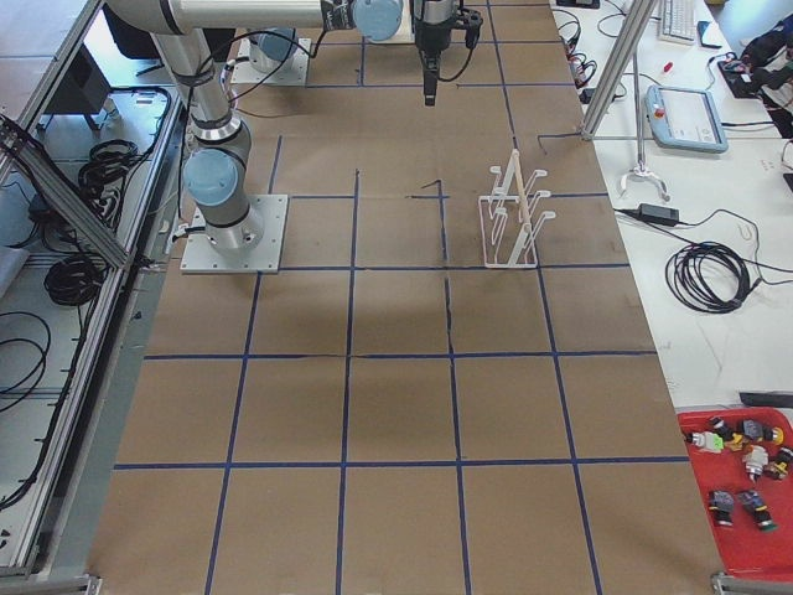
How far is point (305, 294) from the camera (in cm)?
114.7
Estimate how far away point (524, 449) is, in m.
0.955
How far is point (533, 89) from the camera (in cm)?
151.6
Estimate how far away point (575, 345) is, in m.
1.068
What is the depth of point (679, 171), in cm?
144.1
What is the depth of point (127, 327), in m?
1.996
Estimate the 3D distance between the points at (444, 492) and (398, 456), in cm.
11.5
